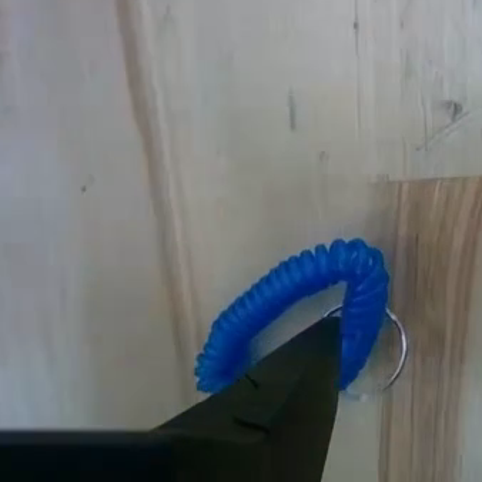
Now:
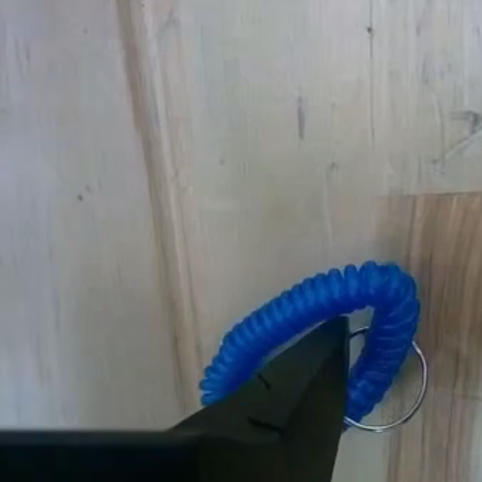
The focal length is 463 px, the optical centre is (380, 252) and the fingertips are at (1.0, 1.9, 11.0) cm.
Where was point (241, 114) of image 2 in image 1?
[236, 107]
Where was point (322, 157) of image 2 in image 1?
[313, 146]
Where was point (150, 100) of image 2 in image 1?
[149, 96]
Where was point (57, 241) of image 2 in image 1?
[62, 234]
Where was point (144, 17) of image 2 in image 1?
[142, 15]
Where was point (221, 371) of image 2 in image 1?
[212, 356]
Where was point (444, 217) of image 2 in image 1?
[427, 201]
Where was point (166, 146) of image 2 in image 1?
[165, 140]
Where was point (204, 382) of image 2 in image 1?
[198, 369]
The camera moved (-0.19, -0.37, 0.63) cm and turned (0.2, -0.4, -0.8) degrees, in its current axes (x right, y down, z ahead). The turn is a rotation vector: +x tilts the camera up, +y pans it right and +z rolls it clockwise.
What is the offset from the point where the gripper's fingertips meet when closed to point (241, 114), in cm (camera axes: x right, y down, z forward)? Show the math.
Match in image 1: (236, 107)
Lens distortion: small
Corrected for the turn = (236, 107) rotated by (-0.2, 0.4, 0.8) degrees = (242, 107)
Parallax in y = 107 - 114 = -7 px, too small to triangulate
Depth ≈ 10.7 cm
Right of the camera = (x - centre x) × depth / focal length = (241 - 380) × 10.7 / 463 = -3.2 cm
Down from the camera = (y - centre y) × depth / focal length = (114 - 252) × 10.7 / 463 = -3.2 cm
From the fingertips = (right, down, depth) - fingertips = (-3.2, -3.2, 10.7) - (1.0, 1.9, 11.0) = (-4.2, -5.1, -0.3) cm
Between the fingers? no
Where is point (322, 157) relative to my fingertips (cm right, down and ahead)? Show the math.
Match in image 1: (313, 146)
Lens distortion: small
Corrected for the turn = (313, 146) rotated by (-0.2, 0.4, 0.8) degrees = (318, 147)
Parallax in y = 147 - 157 = -10 px
Pixels from centre = 147 - 252 = -105 px
Depth = (focal length × move down - pixels from centre × move ahead) / parallax = (463 × (-0.37) - (-105) × 0.63) / (-10) = (-171.31 - (-66.15)) / (-10) = -105.16 / (-10) = 10.5 cm
Right of the camera = (x - centre x) × depth / focal length = (322 - 380) × 10.5 / 463 = -1.3 cm
Down from the camera = (y - centre y) × depth / focal length = (157 - 252) × 10.5 / 463 = -2.2 cm
From the fingertips = (right, down, depth) - fingertips = (-1.3, -2.2, 10.5) - (1.0, 1.9, 11.0) = (-2.3, -4.1, -0.5) cm
Between the fingers? no
